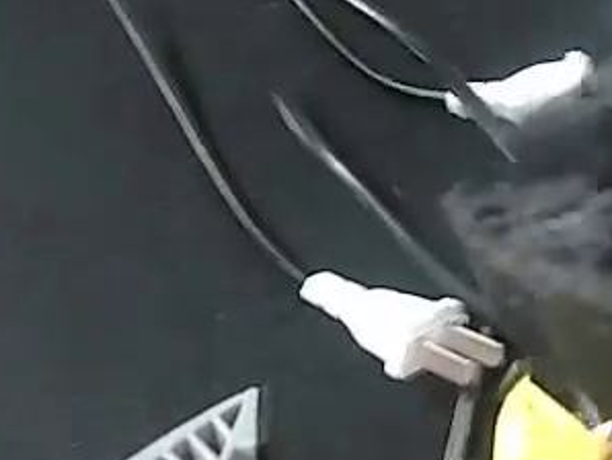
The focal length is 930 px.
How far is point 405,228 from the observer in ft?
0.881

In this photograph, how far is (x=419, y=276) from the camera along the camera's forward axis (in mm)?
259

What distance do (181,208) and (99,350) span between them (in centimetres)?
5.3

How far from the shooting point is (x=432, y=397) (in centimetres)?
24.0

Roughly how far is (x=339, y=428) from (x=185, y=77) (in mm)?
147

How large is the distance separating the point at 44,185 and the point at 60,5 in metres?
0.088

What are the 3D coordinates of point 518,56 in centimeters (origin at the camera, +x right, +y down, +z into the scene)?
(6.7, -5.4, 29.1)

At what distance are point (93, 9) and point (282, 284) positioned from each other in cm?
15.7

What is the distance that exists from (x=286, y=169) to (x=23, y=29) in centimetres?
14.1

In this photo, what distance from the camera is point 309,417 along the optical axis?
0.810ft

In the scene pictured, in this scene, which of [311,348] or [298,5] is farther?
[298,5]

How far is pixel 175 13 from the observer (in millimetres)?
350

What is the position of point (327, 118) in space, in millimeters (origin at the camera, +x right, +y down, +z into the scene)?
(7, -36, 301)

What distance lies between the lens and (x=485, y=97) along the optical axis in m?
0.281

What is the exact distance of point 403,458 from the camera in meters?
0.233

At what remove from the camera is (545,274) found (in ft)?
0.295

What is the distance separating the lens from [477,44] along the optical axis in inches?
11.73

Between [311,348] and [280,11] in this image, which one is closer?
[311,348]

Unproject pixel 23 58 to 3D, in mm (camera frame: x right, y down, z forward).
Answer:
(-108, -65, 361)

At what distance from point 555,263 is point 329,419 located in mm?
163
